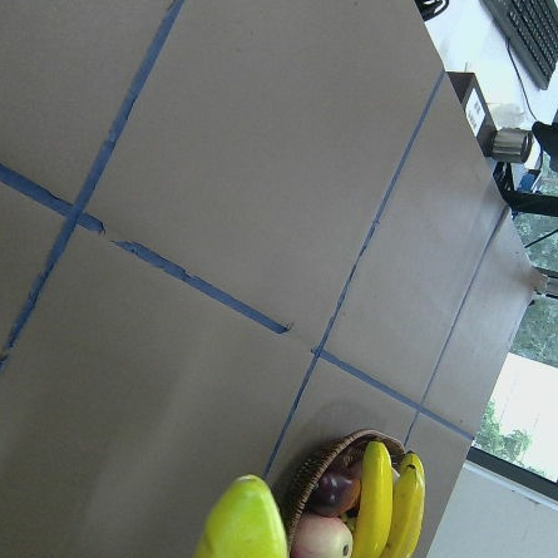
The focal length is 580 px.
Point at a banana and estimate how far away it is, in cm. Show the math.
Location: (371, 531)
Edges: (359, 511), (392, 517)
Size in the image = sqrt((392 - 359)^2 + (517 - 511)^2) = 34 px
Physical size ≈ 4.3 cm
Distance = focal length * physical size / size in the image = 580 * 4.3 / 34 = 73.4 cm
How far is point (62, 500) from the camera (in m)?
0.47
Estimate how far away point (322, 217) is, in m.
0.64
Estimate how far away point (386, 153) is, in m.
0.70
